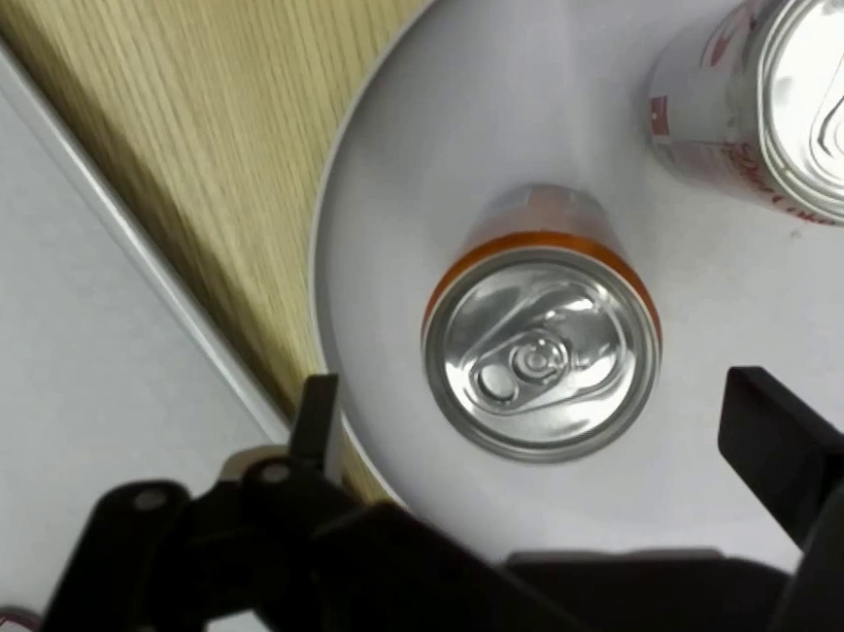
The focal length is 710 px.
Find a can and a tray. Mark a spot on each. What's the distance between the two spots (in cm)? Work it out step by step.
Can: pixel (541, 320), depth ≈ 16.2 cm
Tray: pixel (10, 374), depth ≈ 31.1 cm
Gap in the image plane ≈ 20.4 cm
Depth gap = 31.1 − 16.2 = 14.9 cm
Straight-line distance = √(gap in the image plane² + depth gap²) = √(20.4² + 14.9²) = 25.3 cm
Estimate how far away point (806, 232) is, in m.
0.244
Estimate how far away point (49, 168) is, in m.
0.279
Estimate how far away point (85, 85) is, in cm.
27.1
